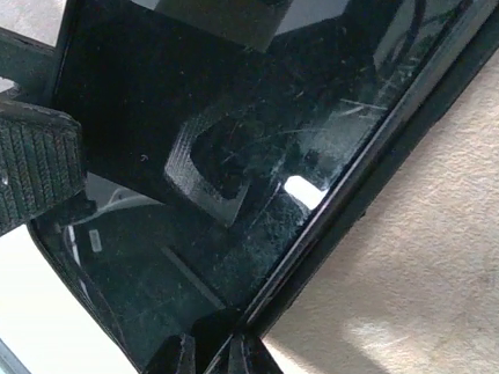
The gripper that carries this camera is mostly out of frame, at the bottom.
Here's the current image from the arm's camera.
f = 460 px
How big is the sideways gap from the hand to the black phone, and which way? Right 6 mm
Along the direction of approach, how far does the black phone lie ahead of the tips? 14 mm
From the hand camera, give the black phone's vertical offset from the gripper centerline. Up 56 mm
